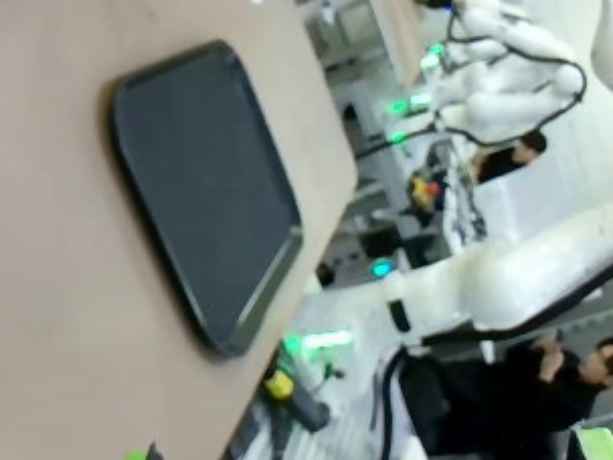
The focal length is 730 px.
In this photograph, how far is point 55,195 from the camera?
0.485 meters

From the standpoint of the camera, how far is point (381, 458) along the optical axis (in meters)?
1.340

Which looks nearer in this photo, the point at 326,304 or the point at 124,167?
the point at 124,167

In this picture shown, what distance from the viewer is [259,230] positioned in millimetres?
803

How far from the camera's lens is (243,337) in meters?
0.673

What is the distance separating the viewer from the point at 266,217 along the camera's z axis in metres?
0.829

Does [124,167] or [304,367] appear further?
[304,367]

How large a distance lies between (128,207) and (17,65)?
0.147 metres

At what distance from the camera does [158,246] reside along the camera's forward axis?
59.7 centimetres

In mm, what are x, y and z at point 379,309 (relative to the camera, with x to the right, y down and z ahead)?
(115, 125, 1162)

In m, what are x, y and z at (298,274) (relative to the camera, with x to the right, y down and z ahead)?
(-0.010, 0.053, 0.879)

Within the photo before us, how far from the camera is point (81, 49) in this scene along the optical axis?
56.0 cm

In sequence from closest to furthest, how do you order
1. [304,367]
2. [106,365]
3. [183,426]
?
[106,365], [183,426], [304,367]

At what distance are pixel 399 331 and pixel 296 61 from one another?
458mm

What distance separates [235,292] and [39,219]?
27.1cm

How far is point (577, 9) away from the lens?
15.807 ft

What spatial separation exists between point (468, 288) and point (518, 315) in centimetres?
9.2

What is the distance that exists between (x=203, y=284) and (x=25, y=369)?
251 millimetres

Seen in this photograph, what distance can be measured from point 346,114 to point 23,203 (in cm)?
227.1

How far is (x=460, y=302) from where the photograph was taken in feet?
3.720

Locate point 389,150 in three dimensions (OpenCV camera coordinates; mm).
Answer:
(292, -277, 2580)

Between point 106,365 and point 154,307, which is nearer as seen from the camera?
point 106,365

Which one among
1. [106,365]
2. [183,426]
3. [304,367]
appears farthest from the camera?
[304,367]
